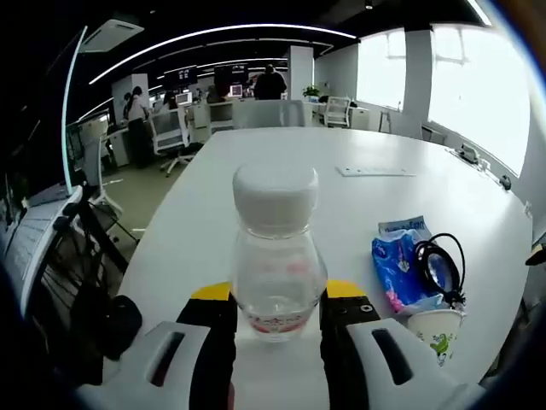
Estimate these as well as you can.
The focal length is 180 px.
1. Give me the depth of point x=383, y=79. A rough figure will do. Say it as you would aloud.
Two hundred sixty centimetres
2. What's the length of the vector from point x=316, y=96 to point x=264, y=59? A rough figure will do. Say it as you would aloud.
Three hundred fourteen centimetres
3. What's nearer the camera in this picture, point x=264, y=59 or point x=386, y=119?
Point x=386, y=119
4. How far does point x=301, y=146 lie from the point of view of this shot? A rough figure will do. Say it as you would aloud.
Sixty-three centimetres
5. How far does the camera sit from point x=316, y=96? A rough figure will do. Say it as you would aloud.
Three hundred nine centimetres
